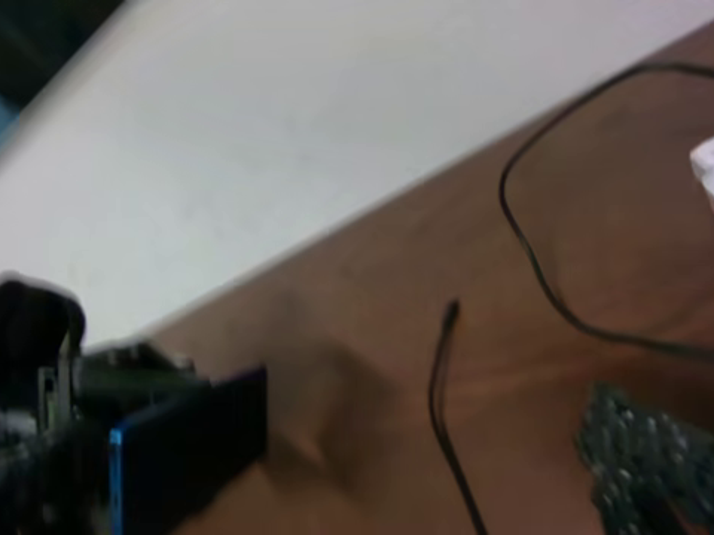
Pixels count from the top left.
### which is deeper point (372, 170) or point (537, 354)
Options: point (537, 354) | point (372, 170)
point (372, 170)

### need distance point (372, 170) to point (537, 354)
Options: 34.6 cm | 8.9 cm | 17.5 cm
34.6 cm

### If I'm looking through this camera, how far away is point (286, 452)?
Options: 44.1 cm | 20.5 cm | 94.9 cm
44.1 cm

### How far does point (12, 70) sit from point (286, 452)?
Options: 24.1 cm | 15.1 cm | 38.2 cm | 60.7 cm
60.7 cm

